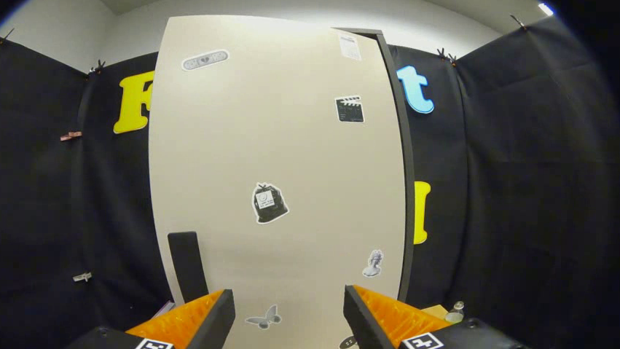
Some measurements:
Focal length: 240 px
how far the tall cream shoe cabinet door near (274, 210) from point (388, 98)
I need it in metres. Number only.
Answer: 0.276
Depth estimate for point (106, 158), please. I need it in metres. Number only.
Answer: 0.749
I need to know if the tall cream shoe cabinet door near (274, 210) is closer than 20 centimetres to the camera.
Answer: no
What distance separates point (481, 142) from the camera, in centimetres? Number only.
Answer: 89.7
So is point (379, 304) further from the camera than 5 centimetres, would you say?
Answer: yes
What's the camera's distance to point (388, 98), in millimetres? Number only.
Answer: 368
